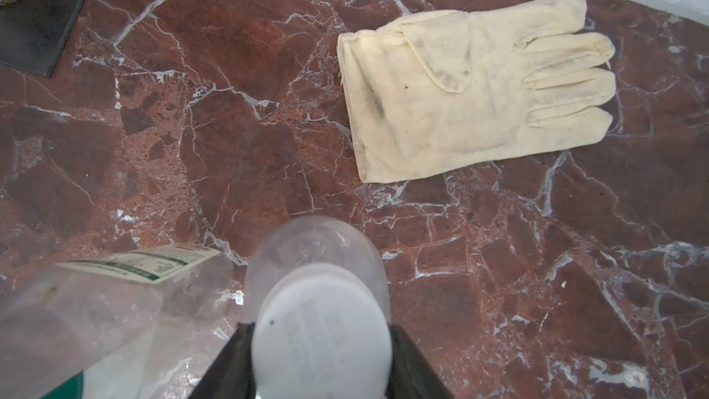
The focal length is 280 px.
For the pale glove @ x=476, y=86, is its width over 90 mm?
Yes
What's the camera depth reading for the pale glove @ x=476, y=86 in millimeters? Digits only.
260
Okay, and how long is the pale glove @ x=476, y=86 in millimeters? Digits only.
245
